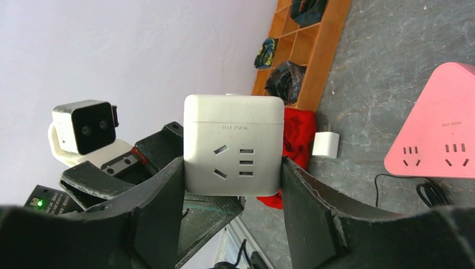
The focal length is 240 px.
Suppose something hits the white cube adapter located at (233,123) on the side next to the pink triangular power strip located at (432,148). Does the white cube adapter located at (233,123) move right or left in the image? left
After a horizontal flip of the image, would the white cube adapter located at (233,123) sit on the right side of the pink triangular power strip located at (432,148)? yes
